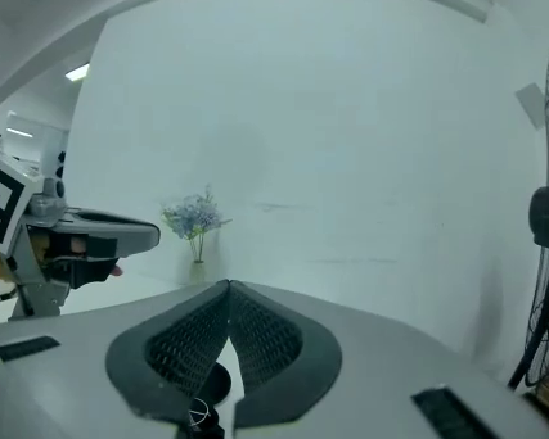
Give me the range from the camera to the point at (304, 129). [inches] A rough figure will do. It's roughly 22 inches from the lens.
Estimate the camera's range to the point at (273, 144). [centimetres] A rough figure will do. Its depth is about 56 centimetres.
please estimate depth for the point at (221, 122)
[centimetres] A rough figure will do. It's roughly 55 centimetres from the lens.
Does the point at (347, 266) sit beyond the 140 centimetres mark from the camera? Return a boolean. False
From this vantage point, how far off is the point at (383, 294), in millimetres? 578 millimetres from the camera.
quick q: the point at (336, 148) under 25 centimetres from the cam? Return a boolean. False
